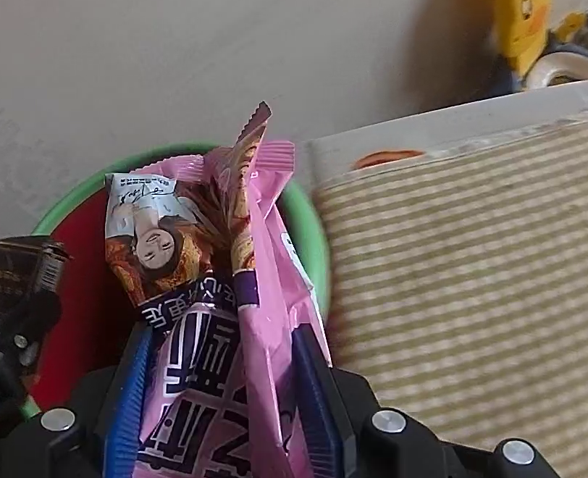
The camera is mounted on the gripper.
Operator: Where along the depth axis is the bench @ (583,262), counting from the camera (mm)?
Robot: Around 230 mm.
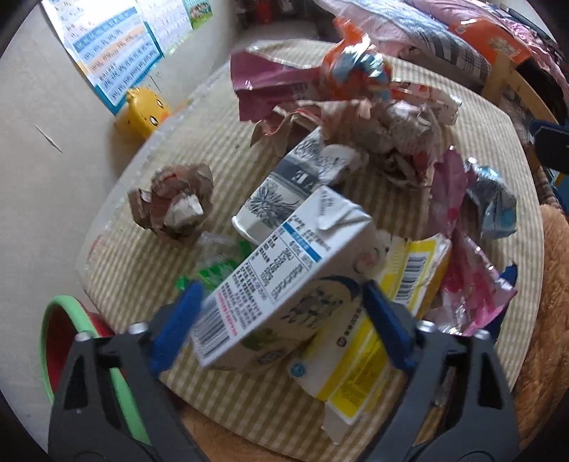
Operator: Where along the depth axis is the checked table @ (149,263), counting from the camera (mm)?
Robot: Around 165 mm.
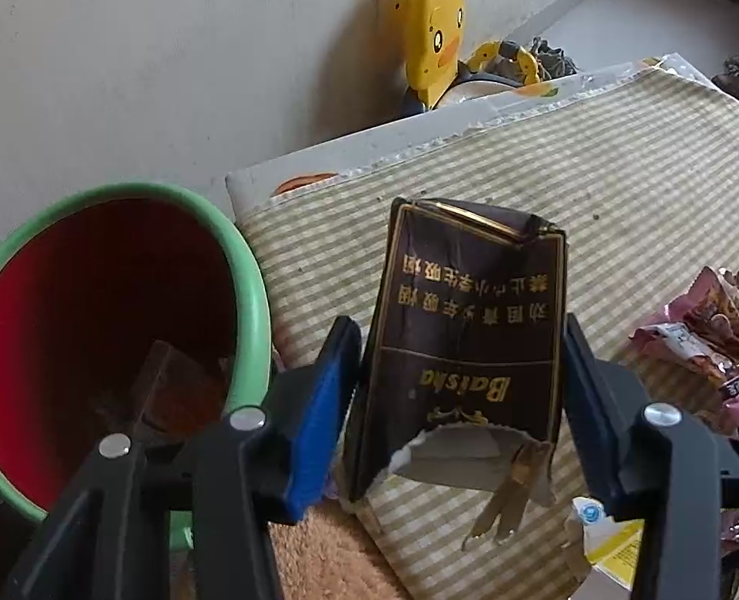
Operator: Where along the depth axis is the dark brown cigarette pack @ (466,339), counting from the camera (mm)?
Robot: Around 109 mm.
